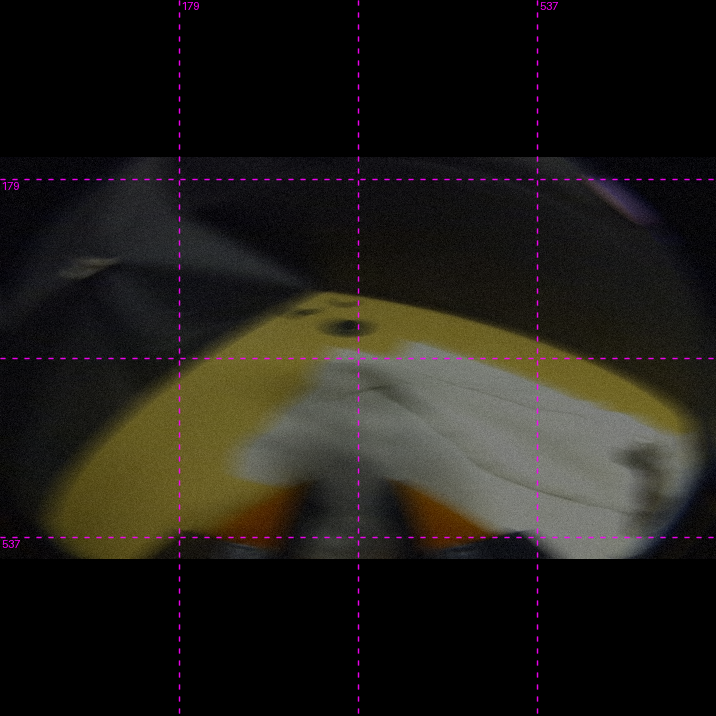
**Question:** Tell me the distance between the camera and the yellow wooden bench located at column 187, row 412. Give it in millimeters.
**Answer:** 189 mm or so.

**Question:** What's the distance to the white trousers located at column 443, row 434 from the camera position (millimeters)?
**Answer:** It's 167 mm away.

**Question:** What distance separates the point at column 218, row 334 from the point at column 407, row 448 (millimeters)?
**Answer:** approx 469 mm

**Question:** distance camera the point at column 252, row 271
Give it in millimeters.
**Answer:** Estimated at 412 mm.

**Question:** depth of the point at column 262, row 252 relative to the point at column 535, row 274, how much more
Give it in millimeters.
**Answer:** I'd say 155 mm.

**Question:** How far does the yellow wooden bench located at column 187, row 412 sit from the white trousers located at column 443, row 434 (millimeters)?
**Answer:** The distance is about 236 mm.

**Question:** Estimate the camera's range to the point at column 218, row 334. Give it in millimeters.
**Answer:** I'd estimate 458 mm.

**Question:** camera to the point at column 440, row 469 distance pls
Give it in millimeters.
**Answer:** Close to 143 mm.

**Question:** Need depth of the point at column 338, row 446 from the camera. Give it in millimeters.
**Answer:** It's 165 mm away.

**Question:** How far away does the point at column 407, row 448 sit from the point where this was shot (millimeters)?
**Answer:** About 160 mm.

